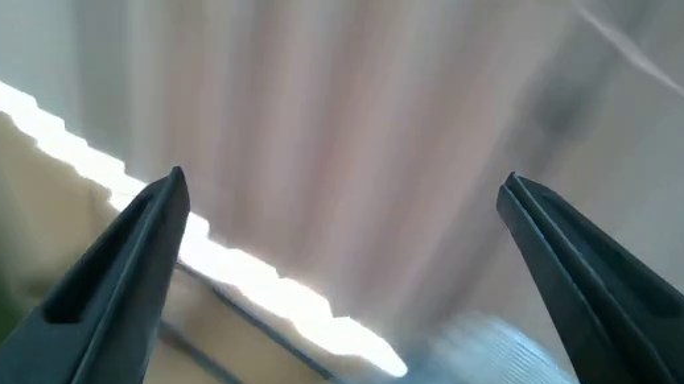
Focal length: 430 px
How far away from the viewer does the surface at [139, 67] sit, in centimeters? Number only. 96.4
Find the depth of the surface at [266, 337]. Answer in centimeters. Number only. 98.9
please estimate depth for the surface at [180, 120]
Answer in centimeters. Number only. 98.1
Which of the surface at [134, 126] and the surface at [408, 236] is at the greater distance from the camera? surface at [134, 126]
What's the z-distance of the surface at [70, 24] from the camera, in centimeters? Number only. 95.7
